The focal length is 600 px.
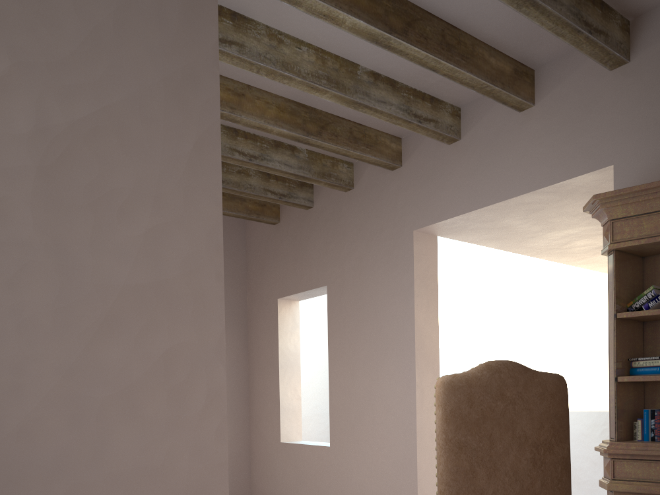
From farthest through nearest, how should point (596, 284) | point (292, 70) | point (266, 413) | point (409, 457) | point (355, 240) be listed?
point (596, 284), point (266, 413), point (355, 240), point (409, 457), point (292, 70)

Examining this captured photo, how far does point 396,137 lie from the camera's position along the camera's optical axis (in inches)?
175

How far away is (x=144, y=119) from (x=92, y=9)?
13 centimetres

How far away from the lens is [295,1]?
2.76 m

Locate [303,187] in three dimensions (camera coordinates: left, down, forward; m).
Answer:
(0.22, -0.47, 5.24)

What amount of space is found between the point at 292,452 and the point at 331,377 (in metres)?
0.89

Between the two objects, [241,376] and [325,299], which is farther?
[325,299]

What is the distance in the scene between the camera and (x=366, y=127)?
14.1ft

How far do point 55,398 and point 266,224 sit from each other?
5.23 metres

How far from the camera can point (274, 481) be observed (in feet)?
17.2

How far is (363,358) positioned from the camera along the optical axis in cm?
448

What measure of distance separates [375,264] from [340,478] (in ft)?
5.56

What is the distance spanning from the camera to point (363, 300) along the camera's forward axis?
15.0 feet

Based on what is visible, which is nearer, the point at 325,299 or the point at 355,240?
the point at 355,240

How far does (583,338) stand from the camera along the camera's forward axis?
6166 mm

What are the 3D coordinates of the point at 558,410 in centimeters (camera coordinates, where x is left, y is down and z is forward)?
(-82, 56, 204)

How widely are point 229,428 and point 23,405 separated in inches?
205

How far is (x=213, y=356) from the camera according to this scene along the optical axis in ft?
2.64

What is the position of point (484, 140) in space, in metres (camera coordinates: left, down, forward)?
(-0.93, -0.62, 3.86)

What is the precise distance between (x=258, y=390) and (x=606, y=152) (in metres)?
3.72

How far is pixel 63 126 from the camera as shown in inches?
30.0

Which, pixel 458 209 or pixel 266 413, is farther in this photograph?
pixel 266 413

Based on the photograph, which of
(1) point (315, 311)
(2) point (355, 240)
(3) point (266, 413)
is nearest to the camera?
(2) point (355, 240)
